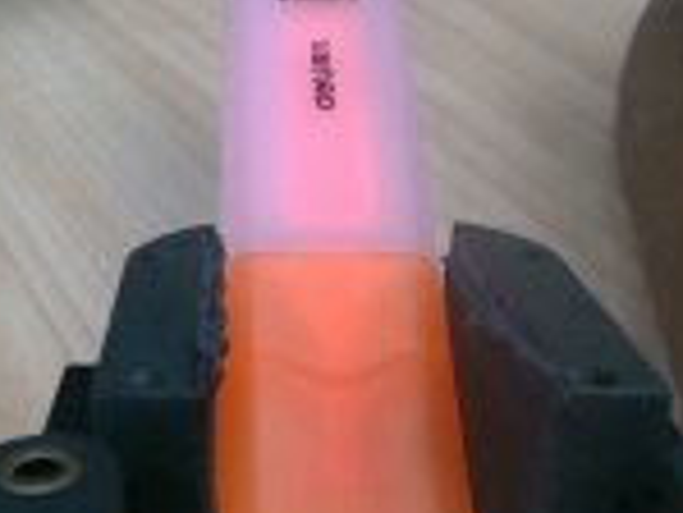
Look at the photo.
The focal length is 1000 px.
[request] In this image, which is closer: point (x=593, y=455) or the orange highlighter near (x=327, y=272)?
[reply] Point (x=593, y=455).
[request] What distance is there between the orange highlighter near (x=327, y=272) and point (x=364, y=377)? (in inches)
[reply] 0.5 in.
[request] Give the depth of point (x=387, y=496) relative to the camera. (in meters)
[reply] 0.087 m.
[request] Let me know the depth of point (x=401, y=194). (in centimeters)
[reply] 11.1 cm.
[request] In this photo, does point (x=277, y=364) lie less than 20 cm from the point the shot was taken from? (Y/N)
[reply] Y.
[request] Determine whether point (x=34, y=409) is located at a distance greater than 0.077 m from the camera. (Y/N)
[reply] Y.
